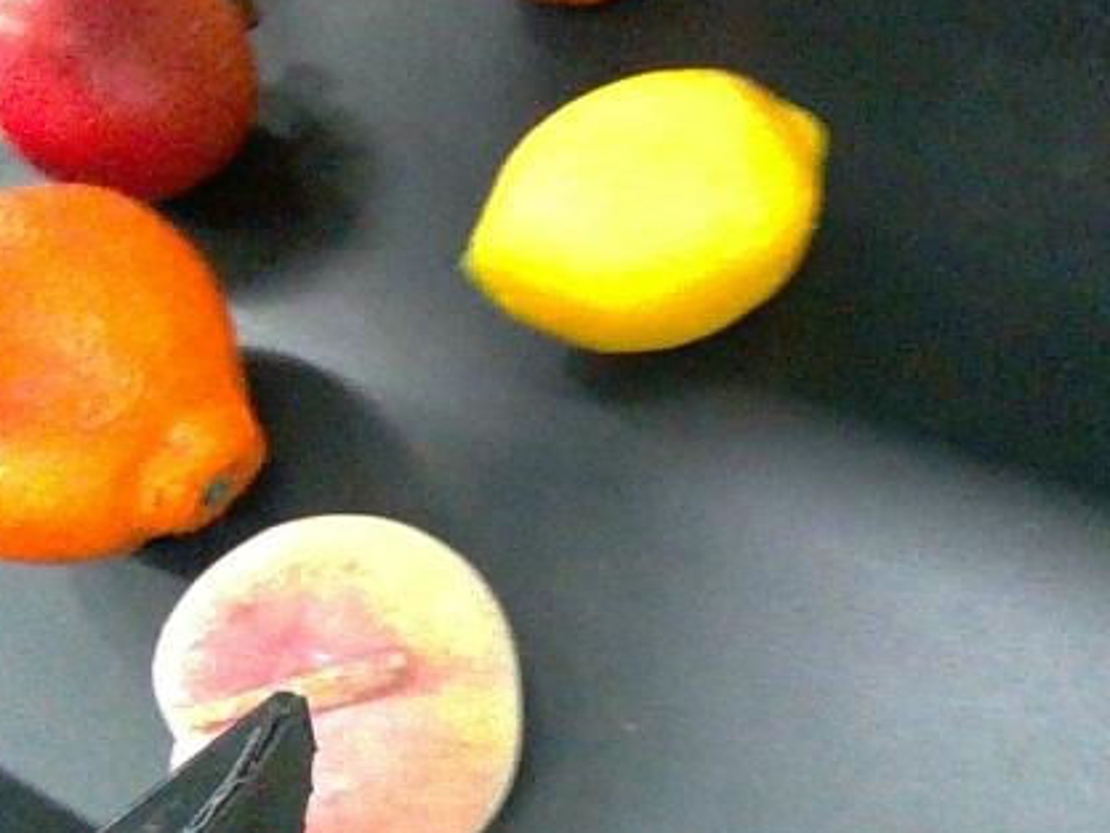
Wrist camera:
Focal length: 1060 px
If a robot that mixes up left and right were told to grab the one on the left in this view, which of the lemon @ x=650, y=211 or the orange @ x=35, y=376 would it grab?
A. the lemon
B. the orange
A
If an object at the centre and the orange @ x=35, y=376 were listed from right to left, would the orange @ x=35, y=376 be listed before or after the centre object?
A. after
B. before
A
